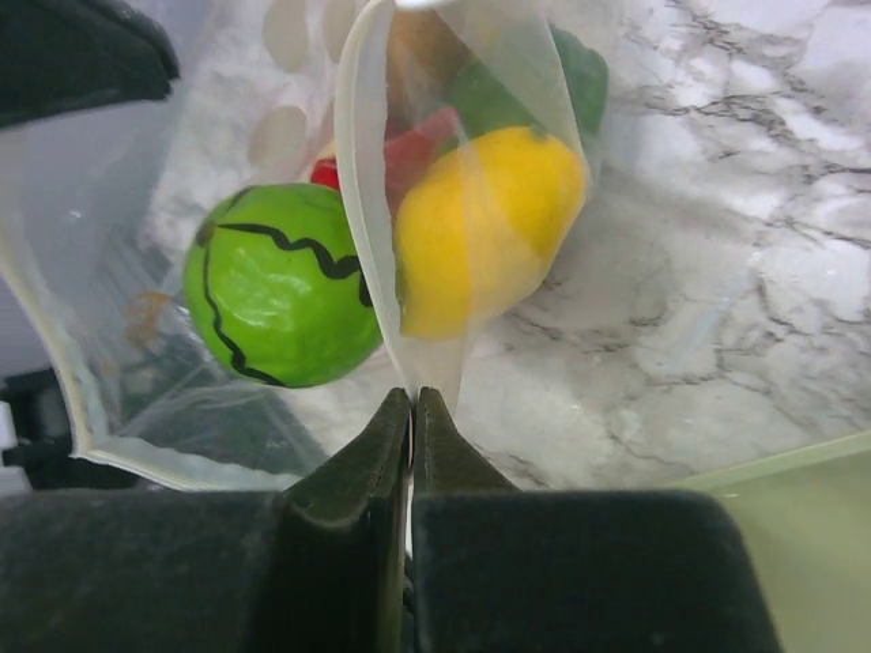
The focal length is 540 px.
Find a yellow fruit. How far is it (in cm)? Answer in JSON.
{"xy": [482, 225], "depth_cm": 19.4}
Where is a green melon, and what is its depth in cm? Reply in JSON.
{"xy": [279, 305], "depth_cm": 16.6}
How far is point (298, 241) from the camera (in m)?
0.169
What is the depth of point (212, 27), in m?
0.502
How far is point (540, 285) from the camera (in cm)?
29.3
